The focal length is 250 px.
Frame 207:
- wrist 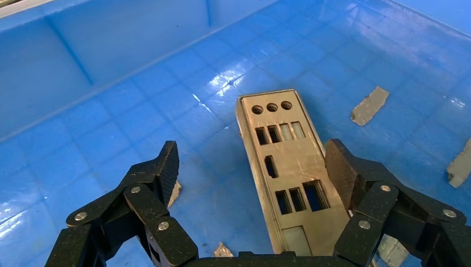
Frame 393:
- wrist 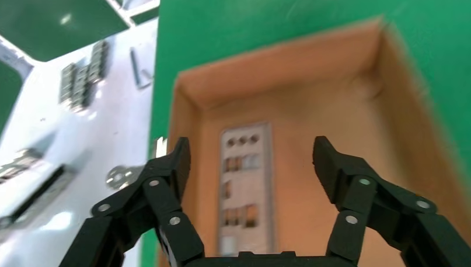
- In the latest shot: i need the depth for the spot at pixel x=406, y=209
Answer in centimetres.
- approx. 9.9 cm
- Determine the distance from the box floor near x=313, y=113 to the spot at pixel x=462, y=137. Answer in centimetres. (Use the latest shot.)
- approx. 11.3 cm
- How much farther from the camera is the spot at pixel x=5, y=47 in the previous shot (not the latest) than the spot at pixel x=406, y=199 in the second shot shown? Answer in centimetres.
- 6.2 cm
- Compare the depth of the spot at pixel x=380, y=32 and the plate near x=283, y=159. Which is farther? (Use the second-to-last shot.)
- the spot at pixel x=380, y=32
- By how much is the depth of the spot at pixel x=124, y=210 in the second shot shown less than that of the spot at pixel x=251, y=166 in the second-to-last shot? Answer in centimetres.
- 7.0 cm
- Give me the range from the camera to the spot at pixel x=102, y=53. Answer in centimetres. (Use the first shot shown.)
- approx. 20.7 cm
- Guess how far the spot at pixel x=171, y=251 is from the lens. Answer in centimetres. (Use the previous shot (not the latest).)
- approx. 7.7 cm
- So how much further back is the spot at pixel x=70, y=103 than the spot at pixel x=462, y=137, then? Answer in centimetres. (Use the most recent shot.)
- approx. 30.6 cm
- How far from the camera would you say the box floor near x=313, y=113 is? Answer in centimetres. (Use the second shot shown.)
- approx. 24.3 cm
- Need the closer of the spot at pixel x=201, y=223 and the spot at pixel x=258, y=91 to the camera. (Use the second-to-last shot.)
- the spot at pixel x=201, y=223
